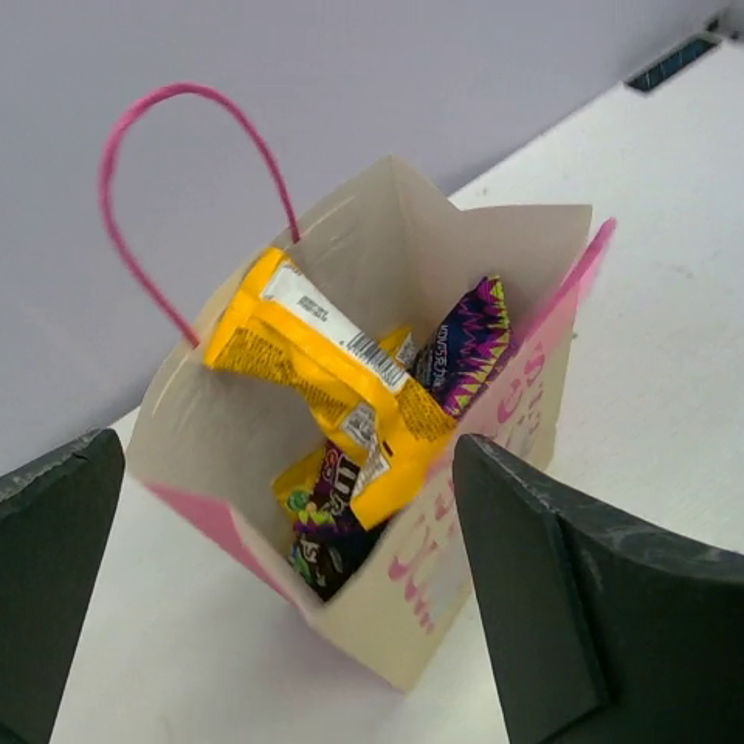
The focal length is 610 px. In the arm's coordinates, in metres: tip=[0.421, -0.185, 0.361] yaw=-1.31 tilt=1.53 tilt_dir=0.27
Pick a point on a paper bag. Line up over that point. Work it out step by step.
Paper bag: at (228, 423)
Spot straight below the gripper: (370, 592)
Gap right in the image ≈ -0.072 m
Gap up in the image ≈ 0.096 m
Image right, in the arm's axes = (cos(yaw), sin(yaw)) = (cos(-1.31), sin(-1.31)) = (0.258, -0.966)
Image up, in the arm's axes = (-sin(yaw), cos(yaw)) = (0.966, 0.258)
Move = gap right × image right + gap up × image up = -0.072 × (0.258, -0.966) + 0.096 × (0.966, 0.258) = (0.074, 0.094) m
New position = tip + move = (0.421, -0.185) + (0.074, 0.094) = (0.495, -0.091) m
Length of the move = √(0.074² + 0.094²) = 0.120 m
Lined up before moving (within 0.02 m)? 0.120 ≥ 0.02, so no
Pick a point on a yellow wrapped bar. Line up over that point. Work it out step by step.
Yellow wrapped bar: at (306, 351)
Spot straight below the gripper: (370, 592)
Gap right in the image ≈ -0.018 m
Gap up in the image ≈ 0.099 m
Image right, in the arm's axes = (cos(yaw), sin(yaw)) = (cos(-1.31), sin(-1.31)) = (0.258, -0.966)
Image up, in the arm's axes = (-sin(yaw), cos(yaw)) = (0.966, 0.258)
Move = gap right × image right + gap up × image up = -0.018 × (0.258, -0.966) + 0.099 × (0.966, 0.258) = (0.091, 0.043) m
New position = tip + move = (0.421, -0.185) + (0.091, 0.043) = (0.512, -0.142) m
Length of the move = √(0.091² + 0.043²) = 0.101 m
Lined up before moving (within 0.02 m)? 0.101 ≥ 0.02, so no
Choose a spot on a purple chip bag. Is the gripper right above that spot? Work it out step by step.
Purple chip bag: at (473, 343)
Spot straight below the gripper: (370, 592)
Gap right in the image ≈ 0.059 m
Gap up in the image ≈ 0.130 m
Image right, in the arm's axes = (cos(yaw), sin(yaw)) = (cos(-1.31), sin(-1.31)) = (0.258, -0.966)
Image up, in the arm's axes = (-sin(yaw), cos(yaw)) = (0.966, 0.258)
Move = gap right × image right + gap up × image up = 0.059 × (0.258, -0.966) + 0.130 × (0.966, 0.258) = (0.141, -0.023) m
New position = tip + move = (0.421, -0.185) + (0.141, -0.023) = (0.562, -0.208) m
Length of the move = √(0.141² + (-0.023)²) = 0.143 m
Lined up (within 0.02 m)? 0.143 ≥ 0.02, so no
